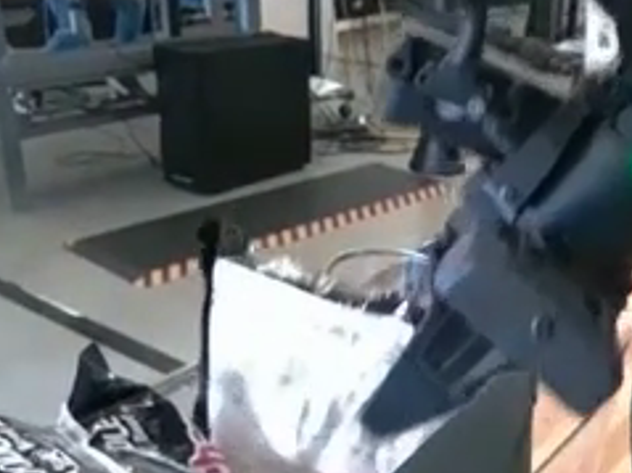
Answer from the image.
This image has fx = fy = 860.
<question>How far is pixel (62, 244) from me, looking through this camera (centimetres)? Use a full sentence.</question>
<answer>Pixel (62, 244) is at a depth of 319.6 cm.</answer>
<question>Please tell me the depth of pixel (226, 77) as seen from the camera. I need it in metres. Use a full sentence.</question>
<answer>The depth of pixel (226, 77) is 3.569 m.</answer>
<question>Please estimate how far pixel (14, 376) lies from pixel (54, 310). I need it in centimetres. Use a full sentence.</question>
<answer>Pixel (54, 310) lies at a distance from pixel (14, 376) of about 39.3 cm.</answer>
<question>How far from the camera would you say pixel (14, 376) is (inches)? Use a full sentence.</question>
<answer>In this image, the depth of pixel (14, 376) is roughly 91.0 in.</answer>
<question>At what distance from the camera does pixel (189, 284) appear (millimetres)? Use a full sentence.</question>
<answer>From where the picture was taken, pixel (189, 284) is about 2853 mm away.</answer>
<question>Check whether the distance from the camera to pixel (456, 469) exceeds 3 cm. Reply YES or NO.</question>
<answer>YES.</answer>
